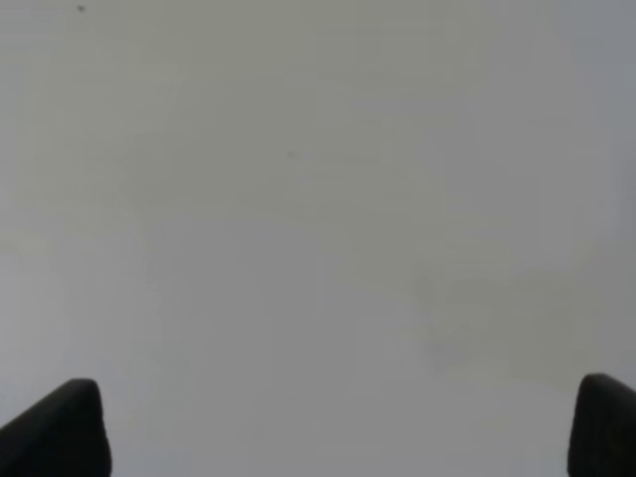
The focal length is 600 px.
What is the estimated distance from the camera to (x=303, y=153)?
1.088 feet

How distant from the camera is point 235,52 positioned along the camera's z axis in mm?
334

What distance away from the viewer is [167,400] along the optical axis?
32.6 cm

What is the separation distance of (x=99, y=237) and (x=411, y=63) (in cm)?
19.4

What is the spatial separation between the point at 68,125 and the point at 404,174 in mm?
186

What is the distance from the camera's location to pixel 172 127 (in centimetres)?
33.3

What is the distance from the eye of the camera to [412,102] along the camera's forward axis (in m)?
0.33

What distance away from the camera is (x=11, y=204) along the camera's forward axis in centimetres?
33.1

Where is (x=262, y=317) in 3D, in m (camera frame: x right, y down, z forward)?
(-0.031, 0.042, 0.328)

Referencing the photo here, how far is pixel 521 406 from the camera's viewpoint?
1.066 ft

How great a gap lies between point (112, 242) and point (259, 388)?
0.11 meters

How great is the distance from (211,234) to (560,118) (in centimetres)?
20.0

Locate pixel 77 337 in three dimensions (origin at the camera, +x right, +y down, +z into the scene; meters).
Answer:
(-0.131, 0.053, 0.328)

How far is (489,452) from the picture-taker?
12.75 inches

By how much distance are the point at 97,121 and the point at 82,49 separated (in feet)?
0.13

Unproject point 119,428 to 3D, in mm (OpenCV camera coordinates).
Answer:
(-107, 101, 325)

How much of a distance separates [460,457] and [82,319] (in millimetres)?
215

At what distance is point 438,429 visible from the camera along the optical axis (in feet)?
1.06
